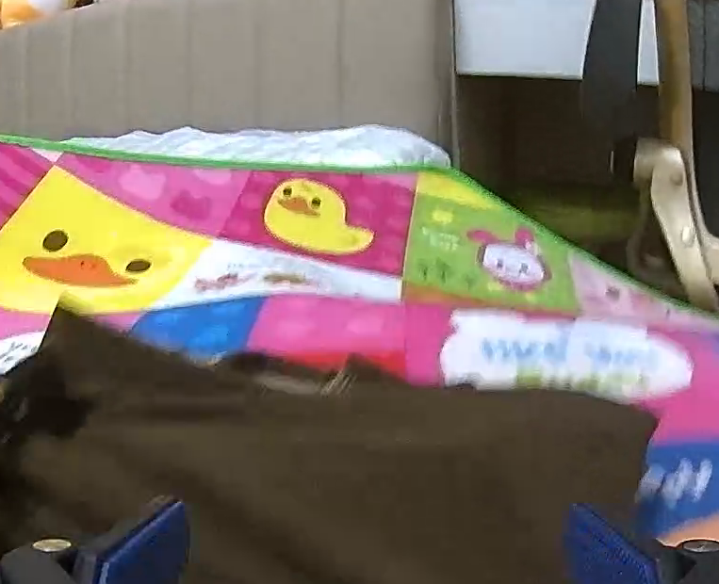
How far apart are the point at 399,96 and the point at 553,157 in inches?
17.35

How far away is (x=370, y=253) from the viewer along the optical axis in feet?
2.406

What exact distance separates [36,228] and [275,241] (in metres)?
0.239

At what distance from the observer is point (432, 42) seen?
122.2cm

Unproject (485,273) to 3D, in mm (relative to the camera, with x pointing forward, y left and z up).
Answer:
(738, -133, 20)

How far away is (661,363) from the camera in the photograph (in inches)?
14.74

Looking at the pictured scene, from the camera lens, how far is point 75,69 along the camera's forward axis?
1.560 meters

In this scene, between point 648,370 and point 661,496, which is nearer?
point 661,496

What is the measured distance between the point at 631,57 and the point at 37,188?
68.5 centimetres

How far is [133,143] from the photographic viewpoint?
1.352 metres

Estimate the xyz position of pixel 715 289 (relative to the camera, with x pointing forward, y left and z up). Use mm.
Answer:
(792, -438, 9)

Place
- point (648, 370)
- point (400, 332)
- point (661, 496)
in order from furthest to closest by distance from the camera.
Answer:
point (400, 332) → point (648, 370) → point (661, 496)

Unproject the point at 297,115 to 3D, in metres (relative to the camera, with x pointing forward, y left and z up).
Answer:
(1.341, 0.121, 0.345)

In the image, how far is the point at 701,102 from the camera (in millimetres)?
807

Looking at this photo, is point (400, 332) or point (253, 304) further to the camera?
point (253, 304)

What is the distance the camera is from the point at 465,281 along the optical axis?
0.718 meters

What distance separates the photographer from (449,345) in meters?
0.399

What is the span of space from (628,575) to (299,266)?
0.562m

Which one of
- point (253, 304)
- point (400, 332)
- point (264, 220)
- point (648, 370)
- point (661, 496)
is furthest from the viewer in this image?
point (264, 220)

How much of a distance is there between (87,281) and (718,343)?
0.495 m

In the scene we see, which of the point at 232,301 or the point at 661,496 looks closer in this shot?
the point at 661,496

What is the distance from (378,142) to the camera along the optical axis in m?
1.148

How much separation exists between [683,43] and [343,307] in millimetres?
617
